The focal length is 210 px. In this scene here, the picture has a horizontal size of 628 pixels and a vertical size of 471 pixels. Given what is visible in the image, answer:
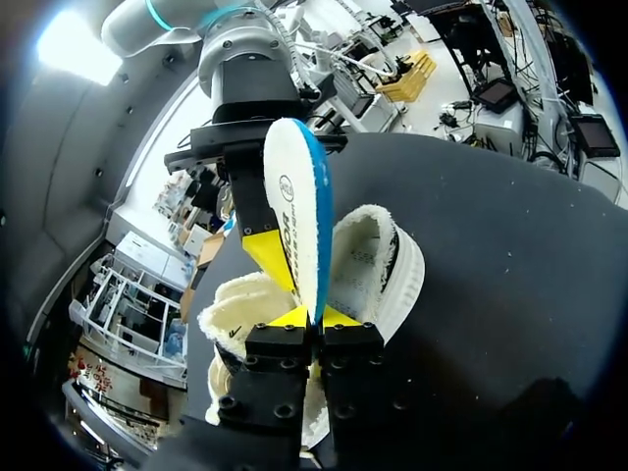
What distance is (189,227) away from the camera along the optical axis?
153.86 inches

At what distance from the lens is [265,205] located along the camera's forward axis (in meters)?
0.125

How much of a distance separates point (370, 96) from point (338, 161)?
161.4 cm

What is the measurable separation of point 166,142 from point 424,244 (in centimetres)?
504.1

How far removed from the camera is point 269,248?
0.117m

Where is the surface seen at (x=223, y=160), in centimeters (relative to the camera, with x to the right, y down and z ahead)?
(-6.4, -4.8, 12.7)

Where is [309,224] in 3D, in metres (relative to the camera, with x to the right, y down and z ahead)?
(-0.002, -0.002, 0.075)

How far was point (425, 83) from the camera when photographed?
1.578m

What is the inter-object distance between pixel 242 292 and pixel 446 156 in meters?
0.218

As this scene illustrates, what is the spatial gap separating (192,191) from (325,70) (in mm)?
2658

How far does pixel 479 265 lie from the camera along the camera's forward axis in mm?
108

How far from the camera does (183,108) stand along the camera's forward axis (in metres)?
3.225

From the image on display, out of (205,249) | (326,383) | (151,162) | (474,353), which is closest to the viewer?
(326,383)

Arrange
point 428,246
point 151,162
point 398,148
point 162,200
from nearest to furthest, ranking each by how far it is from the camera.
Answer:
point 428,246
point 398,148
point 151,162
point 162,200

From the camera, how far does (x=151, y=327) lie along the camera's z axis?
2.082m

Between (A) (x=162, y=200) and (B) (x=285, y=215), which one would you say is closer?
(B) (x=285, y=215)

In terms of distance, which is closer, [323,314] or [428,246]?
[323,314]

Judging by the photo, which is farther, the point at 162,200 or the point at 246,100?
the point at 162,200

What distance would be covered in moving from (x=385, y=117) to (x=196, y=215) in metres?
4.084

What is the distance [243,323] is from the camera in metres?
0.114

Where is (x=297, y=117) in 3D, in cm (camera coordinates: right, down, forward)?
(-1.3, -8.3, 13.7)

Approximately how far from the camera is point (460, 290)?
0.111 meters

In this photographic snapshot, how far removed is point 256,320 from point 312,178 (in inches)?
3.83
